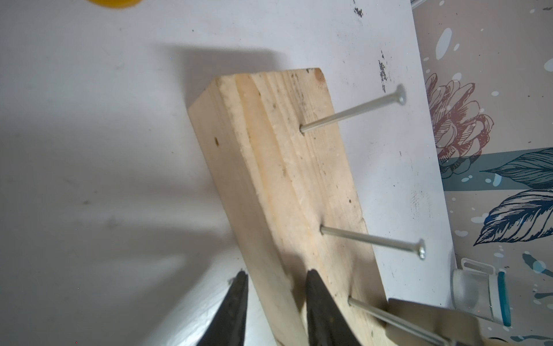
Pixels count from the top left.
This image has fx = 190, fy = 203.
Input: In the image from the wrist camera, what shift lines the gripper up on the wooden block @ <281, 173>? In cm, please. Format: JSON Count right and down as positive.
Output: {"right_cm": 0.3, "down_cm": -4.4}
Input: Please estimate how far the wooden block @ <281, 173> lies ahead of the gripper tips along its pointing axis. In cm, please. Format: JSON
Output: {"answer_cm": 2.1}
